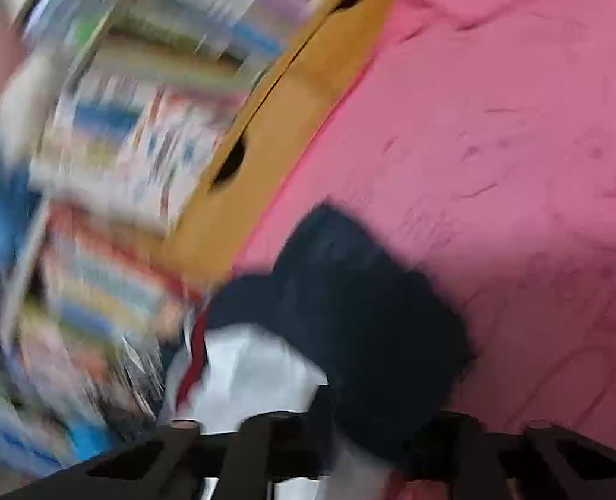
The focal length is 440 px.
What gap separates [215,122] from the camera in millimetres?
455

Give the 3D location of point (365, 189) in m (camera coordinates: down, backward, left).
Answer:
(-0.041, -0.300, -0.038)

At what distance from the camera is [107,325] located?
0.510m

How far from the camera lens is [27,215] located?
463mm

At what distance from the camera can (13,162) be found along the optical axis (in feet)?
1.482

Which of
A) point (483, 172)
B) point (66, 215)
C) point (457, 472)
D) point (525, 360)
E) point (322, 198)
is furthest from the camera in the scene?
point (66, 215)

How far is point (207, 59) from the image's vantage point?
482 millimetres

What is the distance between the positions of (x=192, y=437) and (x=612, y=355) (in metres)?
0.110

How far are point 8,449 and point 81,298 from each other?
239mm

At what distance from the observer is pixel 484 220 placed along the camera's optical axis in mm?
180

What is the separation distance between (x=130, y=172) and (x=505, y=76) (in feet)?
1.190

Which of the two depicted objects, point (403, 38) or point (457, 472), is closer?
point (457, 472)

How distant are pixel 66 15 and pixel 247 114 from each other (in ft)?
1.038

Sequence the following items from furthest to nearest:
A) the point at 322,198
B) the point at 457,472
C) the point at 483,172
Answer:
the point at 322,198 → the point at 483,172 → the point at 457,472

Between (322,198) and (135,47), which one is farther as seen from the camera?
(135,47)

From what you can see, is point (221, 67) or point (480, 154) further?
point (221, 67)

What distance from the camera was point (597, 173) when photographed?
0.136 meters

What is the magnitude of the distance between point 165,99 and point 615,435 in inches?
18.32

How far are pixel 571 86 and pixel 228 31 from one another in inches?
15.38

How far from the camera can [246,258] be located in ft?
1.482

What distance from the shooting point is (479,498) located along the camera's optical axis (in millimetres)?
58

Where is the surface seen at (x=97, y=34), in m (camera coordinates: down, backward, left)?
(-0.256, -0.444, 0.254)

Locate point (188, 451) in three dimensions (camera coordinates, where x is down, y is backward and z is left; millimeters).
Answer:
(38, -77, 24)
